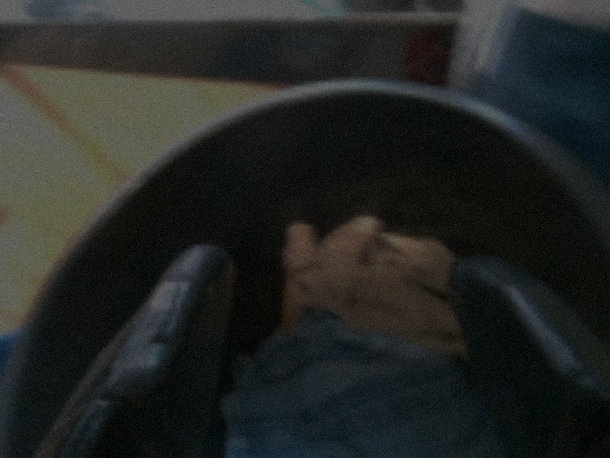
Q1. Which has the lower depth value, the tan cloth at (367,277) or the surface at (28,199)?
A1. the tan cloth at (367,277)

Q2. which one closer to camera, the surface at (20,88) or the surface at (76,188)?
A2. the surface at (20,88)

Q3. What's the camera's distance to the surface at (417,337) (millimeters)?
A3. 302mm

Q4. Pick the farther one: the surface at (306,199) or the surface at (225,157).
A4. the surface at (306,199)

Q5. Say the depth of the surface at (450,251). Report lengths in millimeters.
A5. 316mm

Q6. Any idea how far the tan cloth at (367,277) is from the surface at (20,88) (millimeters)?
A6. 1030mm

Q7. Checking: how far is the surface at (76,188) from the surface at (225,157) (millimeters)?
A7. 1013mm

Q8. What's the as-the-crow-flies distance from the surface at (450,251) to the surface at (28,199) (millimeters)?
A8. 1092mm

